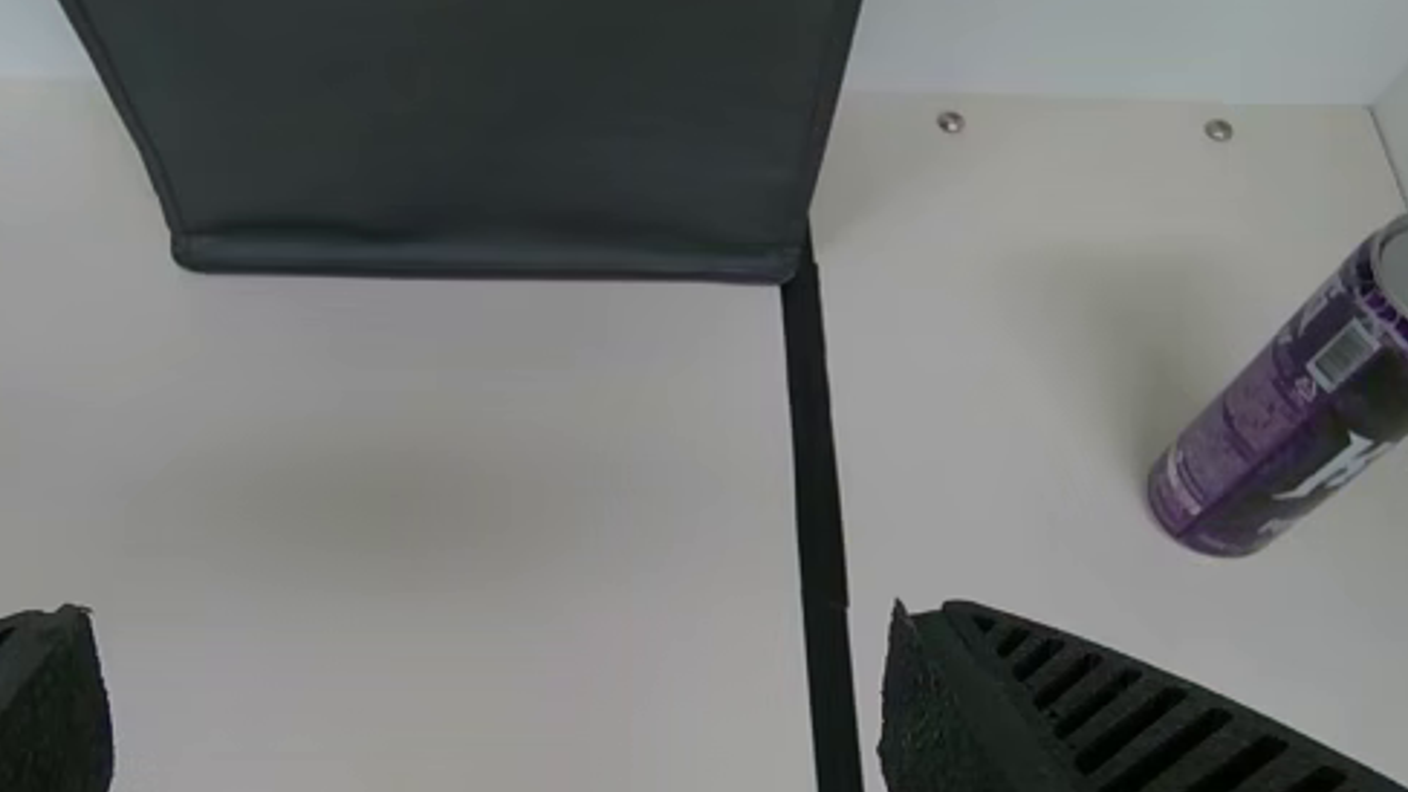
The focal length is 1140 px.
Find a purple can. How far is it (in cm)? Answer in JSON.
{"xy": [1314, 406], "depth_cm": 39.1}
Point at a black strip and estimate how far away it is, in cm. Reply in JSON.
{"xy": [834, 599], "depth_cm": 47.2}
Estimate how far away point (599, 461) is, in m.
0.50
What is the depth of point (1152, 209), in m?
0.57
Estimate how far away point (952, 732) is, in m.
0.10
